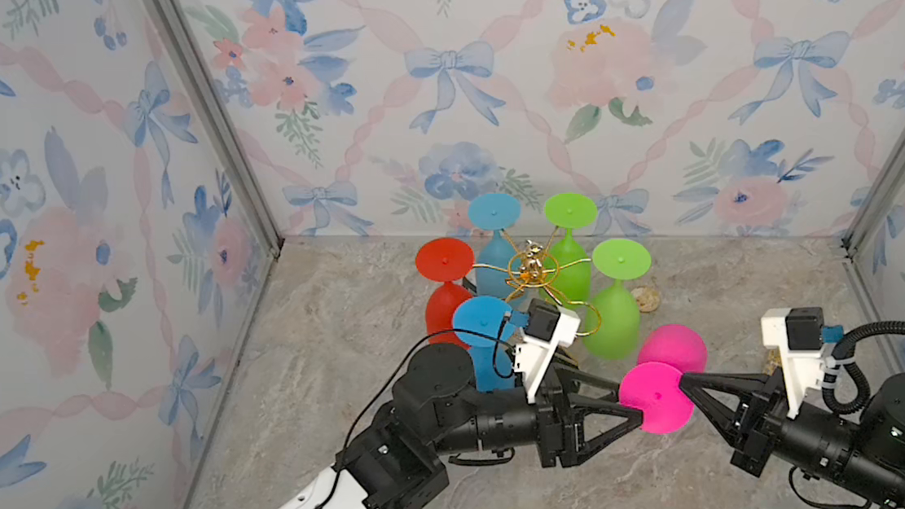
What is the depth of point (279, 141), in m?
1.090
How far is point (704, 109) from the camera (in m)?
1.047
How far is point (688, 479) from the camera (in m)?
0.921
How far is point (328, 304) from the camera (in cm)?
113.4
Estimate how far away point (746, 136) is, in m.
1.089
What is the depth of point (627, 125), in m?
1.073
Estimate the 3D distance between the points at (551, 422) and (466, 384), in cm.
9.1
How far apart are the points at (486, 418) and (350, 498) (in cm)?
13.7
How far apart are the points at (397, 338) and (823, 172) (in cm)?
84.9
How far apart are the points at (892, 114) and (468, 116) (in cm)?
73.0
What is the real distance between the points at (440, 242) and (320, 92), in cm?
41.6
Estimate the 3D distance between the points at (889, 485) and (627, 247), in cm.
41.2
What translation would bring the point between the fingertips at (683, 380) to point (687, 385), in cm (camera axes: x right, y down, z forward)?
0.3, 0.4, -0.6
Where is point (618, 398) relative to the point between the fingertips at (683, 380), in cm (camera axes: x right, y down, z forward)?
-5.9, 2.2, 3.0
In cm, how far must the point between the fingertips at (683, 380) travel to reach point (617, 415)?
7.9
